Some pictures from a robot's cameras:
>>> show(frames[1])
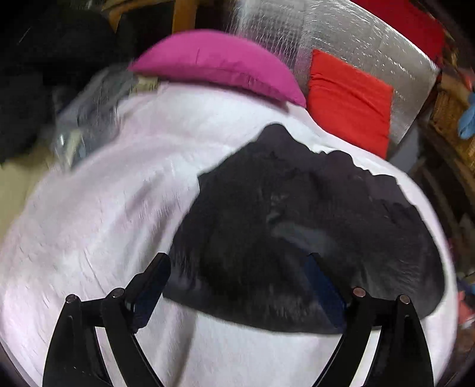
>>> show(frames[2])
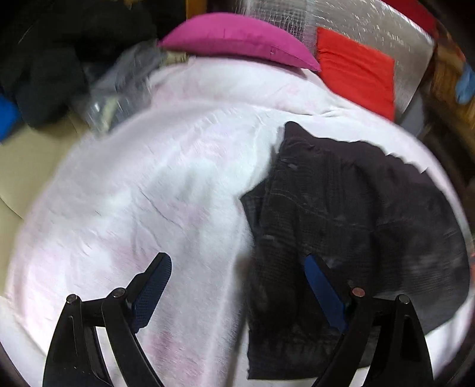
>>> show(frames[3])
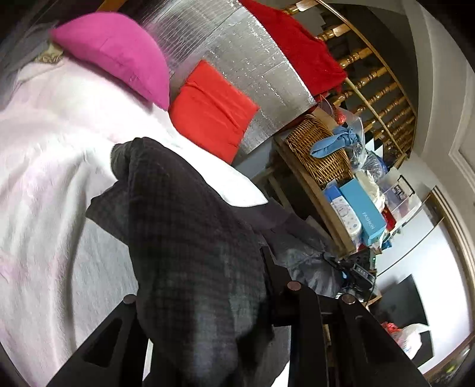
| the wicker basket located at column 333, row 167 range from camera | 78.5 cm |
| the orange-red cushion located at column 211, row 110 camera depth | 69.0 cm |
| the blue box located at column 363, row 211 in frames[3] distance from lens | 69.9 cm |
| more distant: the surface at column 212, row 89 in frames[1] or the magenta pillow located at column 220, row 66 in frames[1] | The surface at column 212, row 89 in frames[1] |
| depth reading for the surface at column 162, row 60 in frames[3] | 35.9 cm |
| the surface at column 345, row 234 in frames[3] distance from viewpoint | 66.6 cm |
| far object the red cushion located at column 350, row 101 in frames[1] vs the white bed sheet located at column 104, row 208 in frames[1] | The red cushion |
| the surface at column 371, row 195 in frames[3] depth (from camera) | 72.7 cm |
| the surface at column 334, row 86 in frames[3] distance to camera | 83.8 cm |
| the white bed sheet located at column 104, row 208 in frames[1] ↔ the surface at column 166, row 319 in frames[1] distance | 18.3 cm |
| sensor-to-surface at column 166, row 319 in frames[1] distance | 15.3 cm |
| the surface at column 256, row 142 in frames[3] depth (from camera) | 104.0 cm |
